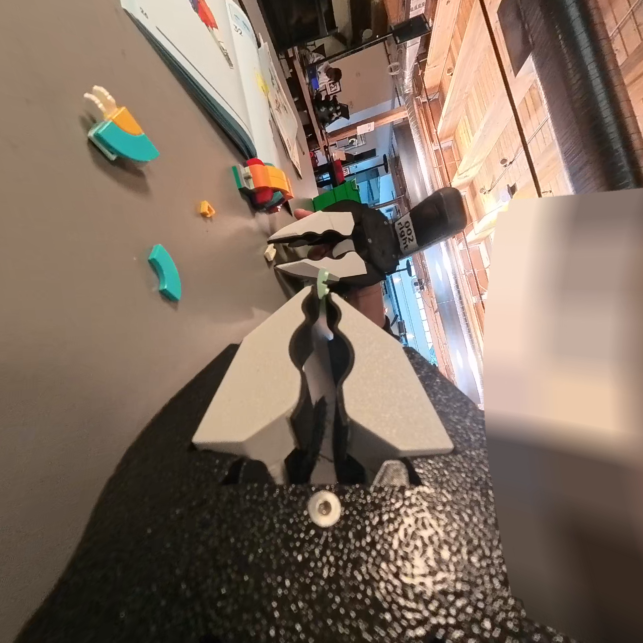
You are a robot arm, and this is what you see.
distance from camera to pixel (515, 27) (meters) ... 2.390
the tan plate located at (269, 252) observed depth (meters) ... 0.224
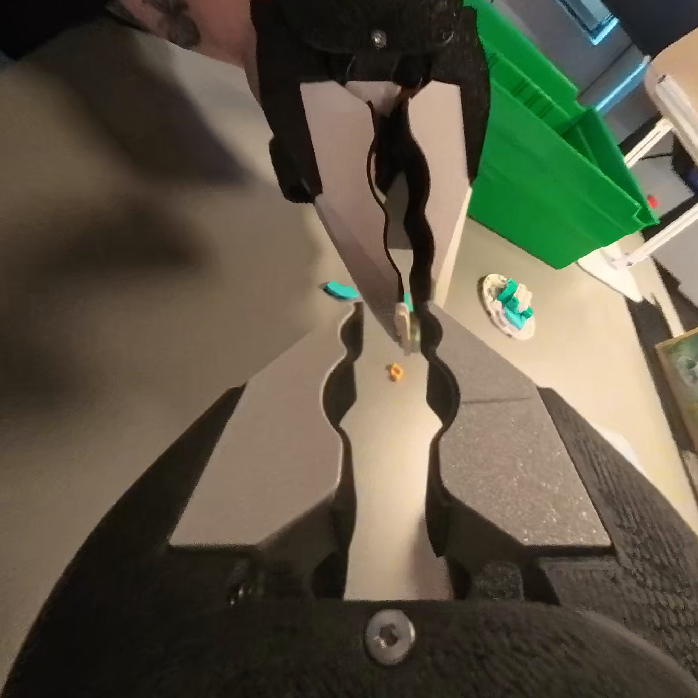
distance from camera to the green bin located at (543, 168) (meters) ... 0.330
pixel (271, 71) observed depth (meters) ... 0.154
